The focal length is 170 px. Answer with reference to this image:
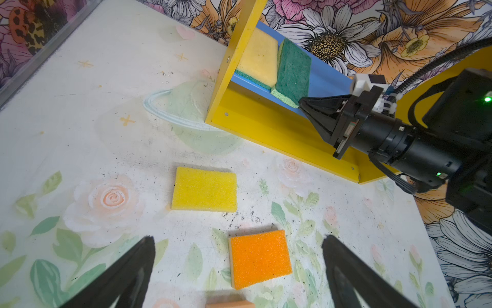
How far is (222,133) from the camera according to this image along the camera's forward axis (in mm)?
401

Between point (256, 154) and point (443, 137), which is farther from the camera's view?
point (256, 154)

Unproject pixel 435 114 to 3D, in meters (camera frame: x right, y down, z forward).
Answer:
(0.221, -0.035, 0.195)

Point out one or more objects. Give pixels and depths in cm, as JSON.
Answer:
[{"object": "yellow sponge", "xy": [204, 190], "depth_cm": 31.1}, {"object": "orange sponge", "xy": [259, 259], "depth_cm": 30.3}]

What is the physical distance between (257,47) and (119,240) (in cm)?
36.1

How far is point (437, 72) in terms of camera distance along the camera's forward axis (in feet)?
1.889

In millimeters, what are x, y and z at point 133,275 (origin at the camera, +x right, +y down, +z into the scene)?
(-46, 51, 75)

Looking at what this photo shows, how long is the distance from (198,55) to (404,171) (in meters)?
0.488

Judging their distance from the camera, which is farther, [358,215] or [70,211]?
[358,215]

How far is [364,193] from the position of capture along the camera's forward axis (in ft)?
1.746

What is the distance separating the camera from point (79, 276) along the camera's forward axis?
0.723 feet

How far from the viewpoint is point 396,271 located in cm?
45.6

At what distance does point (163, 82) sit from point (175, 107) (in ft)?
0.213

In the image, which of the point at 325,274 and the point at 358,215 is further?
the point at 358,215

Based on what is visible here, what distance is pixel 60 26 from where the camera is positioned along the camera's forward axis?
377mm

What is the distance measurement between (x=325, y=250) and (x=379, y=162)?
0.211 meters

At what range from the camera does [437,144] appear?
0.206 metres

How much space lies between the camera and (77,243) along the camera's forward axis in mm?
231
